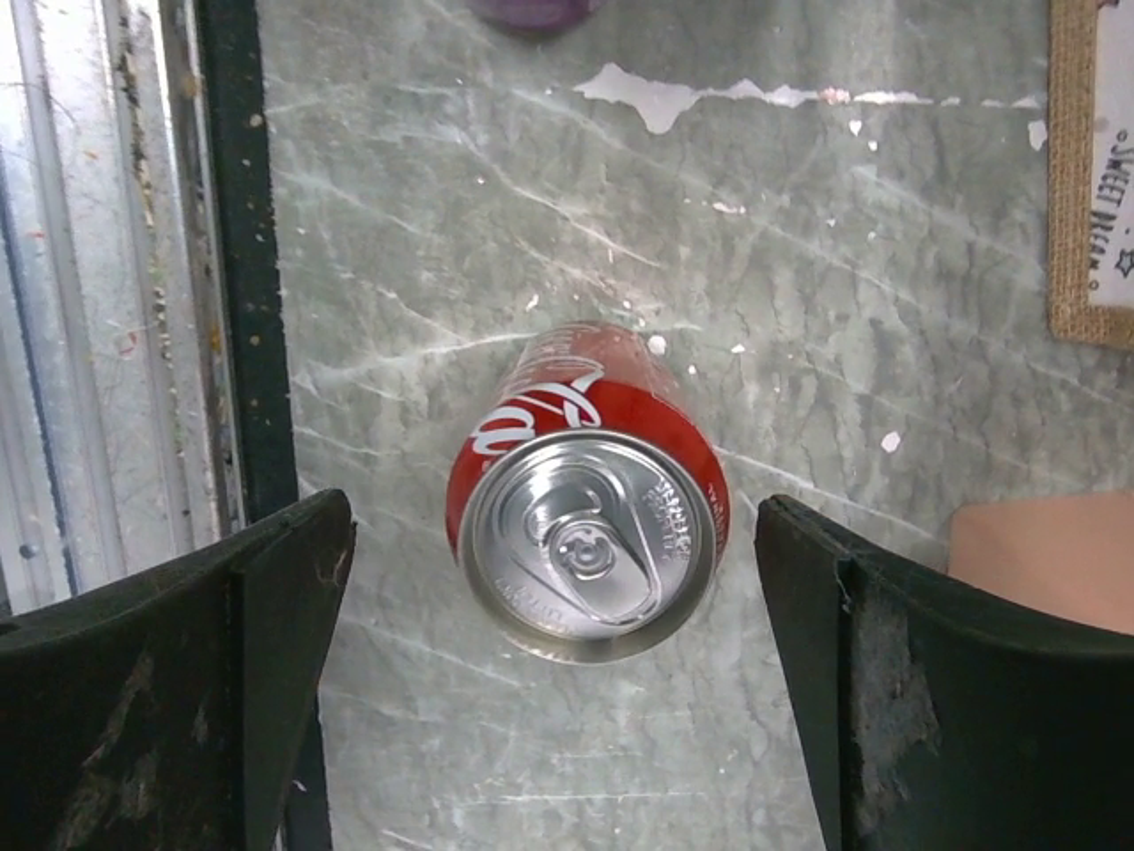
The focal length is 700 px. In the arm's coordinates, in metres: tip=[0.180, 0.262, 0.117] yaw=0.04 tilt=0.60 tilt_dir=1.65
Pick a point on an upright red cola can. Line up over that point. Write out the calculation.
Upright red cola can: pixel (589, 529)
Where the gripper would land: (565, 499)
Error right in the picture ≈ 0.005 m
Error up in the picture ≈ 0.001 m
Picture right, in the arm's axes = (cos(yaw), sin(yaw)) = (cos(0.04), sin(0.04)) = (0.999, 0.040)
Picture up, in the arm's axes = (-sin(yaw), cos(yaw)) = (-0.040, 0.999)
Move = error right × picture right + error up × picture up = 0.005 × (0.999, 0.040) + 0.001 × (-0.040, 0.999) = (0.005, 0.001) m
New position = tip + move = (0.180, 0.262) + (0.005, 0.001) = (0.185, 0.263) m
Length of the move = √(0.005² + 0.001²) = 0.005 m
Already lined up (within 0.02 m)? 0.005 < 0.02, so yes
